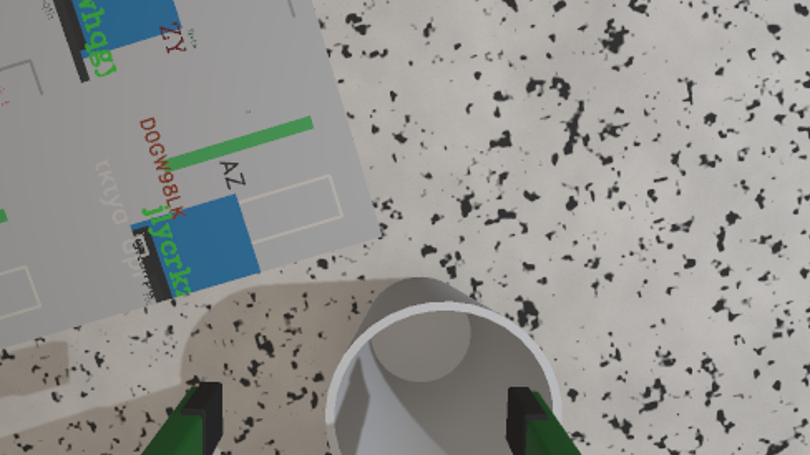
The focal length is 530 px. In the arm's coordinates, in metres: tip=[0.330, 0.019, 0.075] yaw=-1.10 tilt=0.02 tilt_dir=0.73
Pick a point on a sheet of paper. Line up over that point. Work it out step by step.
Sheet of paper: at (82, 105)
Where the gripper would land: (367, 328)
Gap right in the picture ≈ -0.143 m
Gap up in the picture ≈ 0.100 m
Picture right, in the arm's axes = (cos(yaw), sin(yaw)) = (cos(-1.10), sin(-1.10)) = (0.454, -0.891)
Picture up, in the arm's axes = (-sin(yaw), cos(yaw)) = (0.891, 0.454)
Move = gap right * picture right + gap up * picture up = -0.143 * (0.454, -0.891) + 0.100 * (0.891, 0.454) = (0.024, 0.173) m
New position = tip + move = (0.330, 0.019) + (0.024, 0.173) = (0.354, 0.192) m
Distance to move = sqrt(0.024^2 + 0.173^2) = 0.175 m
Lined up already (within 0.02 m)? 0.175 >= 0.02, so no
